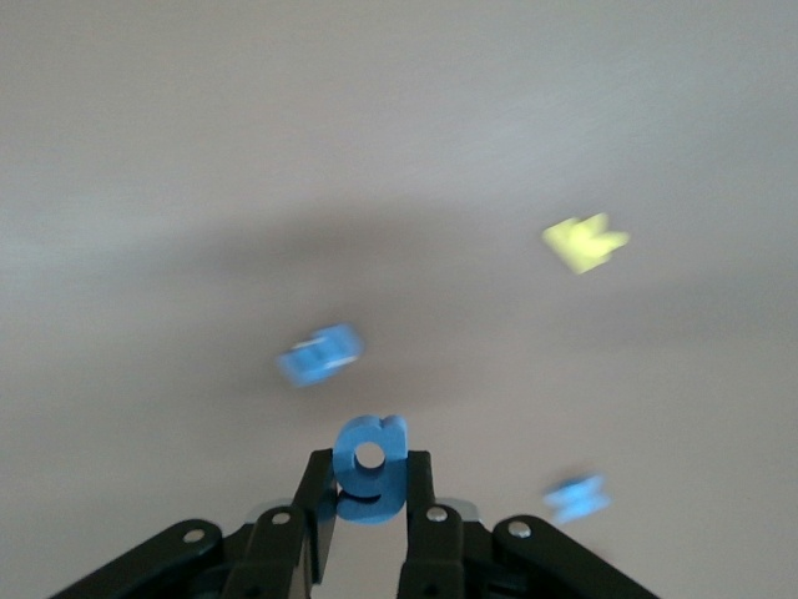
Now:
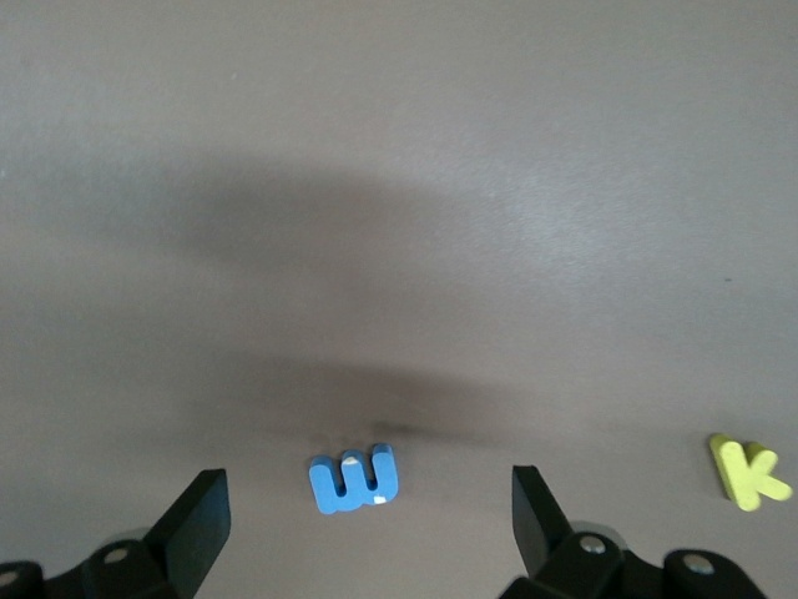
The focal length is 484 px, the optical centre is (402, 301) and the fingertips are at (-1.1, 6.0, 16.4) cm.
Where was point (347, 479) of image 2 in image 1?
[318, 354]
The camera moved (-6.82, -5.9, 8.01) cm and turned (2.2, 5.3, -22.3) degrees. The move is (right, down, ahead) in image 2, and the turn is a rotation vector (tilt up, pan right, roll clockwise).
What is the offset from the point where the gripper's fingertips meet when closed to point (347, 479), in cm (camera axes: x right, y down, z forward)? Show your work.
Match in image 1: (318, 354)
Lens distortion: small
Corrected for the turn = (318, 354) rotated by (-2.2, -5.3, 22.3) degrees = (254, 328)
Parallax in y = 328 - 479 = -151 px
Pixels from centre = 328 - 301 = 27 px
Depth = (focal length * move down - pixels from centre * move ahead) / parallax = (484 * (-5.9) - 27 * 8.01) / (-151) = (-2855.6 - 216.27) / (-151) = -3071.87 / (-151) = 20.3 cm
Right of the camera = (x - centre x) * depth / focal length = (347 - 402) * 20.3 / 484 = -2.3 cm
Down from the camera = (y - centre y) * depth / focal length = (479 - 301) * 20.3 / 484 = 7.5 cm
Offset = (right, down, depth) - fingertips = (-2.3, 7.5, 20.3) - (-1.1, 6.0, 16.4) = (-1.2, 1.5, 3.9) cm
Between the fingers? no
